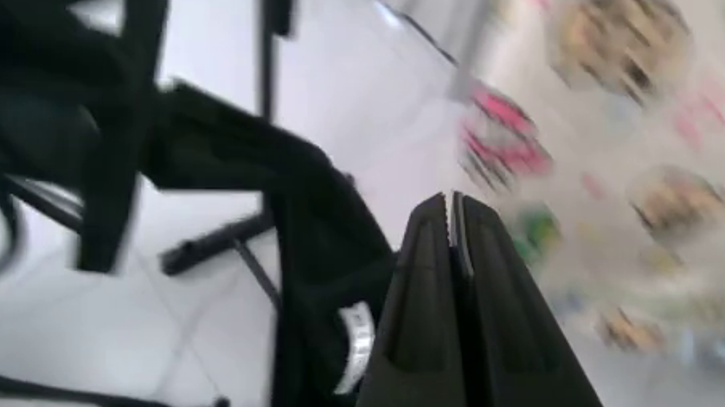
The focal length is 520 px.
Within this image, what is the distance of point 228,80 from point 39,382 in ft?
2.36

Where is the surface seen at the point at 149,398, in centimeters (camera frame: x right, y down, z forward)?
(-32.3, 29.9, 80.9)

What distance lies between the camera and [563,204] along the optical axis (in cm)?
25.9

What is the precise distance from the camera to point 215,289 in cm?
92.9

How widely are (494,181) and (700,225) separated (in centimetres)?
12.1

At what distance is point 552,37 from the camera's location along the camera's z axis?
20.6 cm

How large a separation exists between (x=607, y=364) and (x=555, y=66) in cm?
89.5

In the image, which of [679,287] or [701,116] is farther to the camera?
[679,287]

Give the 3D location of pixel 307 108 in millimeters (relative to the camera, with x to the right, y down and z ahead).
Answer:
(-123, -218, 1214)

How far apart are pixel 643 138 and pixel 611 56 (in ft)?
0.16

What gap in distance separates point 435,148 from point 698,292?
0.92 m

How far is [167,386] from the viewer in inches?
32.31

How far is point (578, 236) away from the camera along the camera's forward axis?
0.899ft

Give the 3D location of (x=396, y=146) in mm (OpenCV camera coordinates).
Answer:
(81, -129, 1183)

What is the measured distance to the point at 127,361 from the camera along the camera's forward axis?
83.7cm

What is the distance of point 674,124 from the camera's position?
0.22 metres

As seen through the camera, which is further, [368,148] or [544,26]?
[368,148]

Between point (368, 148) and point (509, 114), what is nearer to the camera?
point (509, 114)

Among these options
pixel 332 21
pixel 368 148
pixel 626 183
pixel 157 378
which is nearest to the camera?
pixel 626 183

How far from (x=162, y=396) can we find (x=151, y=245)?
10.76 inches

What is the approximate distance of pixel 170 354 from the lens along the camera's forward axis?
85.0 cm

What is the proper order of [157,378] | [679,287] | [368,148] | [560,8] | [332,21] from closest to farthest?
[560,8]
[679,287]
[157,378]
[368,148]
[332,21]

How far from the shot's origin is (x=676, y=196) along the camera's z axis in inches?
9.94
